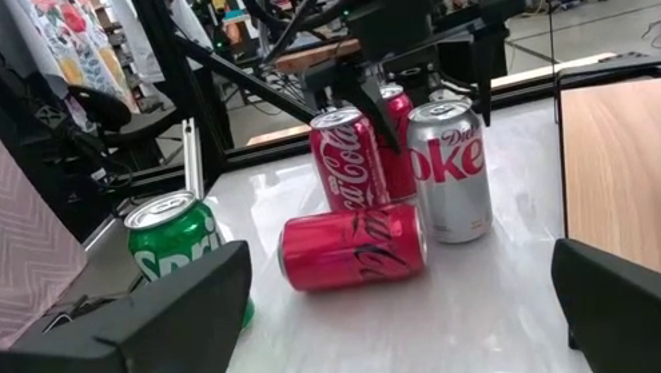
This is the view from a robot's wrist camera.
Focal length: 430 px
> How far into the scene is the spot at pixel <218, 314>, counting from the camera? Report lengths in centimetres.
9.0 cm
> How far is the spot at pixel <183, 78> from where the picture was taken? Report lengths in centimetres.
70.7 cm
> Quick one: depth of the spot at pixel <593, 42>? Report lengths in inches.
124.5 in
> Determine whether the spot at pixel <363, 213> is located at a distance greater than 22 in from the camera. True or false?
false
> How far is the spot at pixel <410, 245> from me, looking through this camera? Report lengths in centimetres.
35.6 cm
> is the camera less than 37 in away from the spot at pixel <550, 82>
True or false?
true
